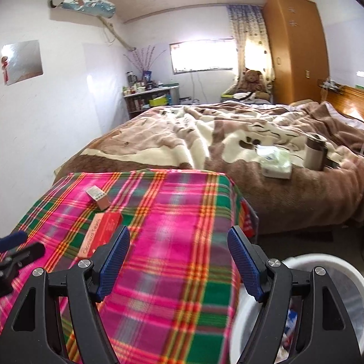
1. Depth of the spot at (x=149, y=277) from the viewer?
21.7 centimeters
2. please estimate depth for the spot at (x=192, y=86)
234.9 centimeters
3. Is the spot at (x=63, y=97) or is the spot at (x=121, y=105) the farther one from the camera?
the spot at (x=121, y=105)
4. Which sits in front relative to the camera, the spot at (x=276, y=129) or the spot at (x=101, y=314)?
the spot at (x=101, y=314)
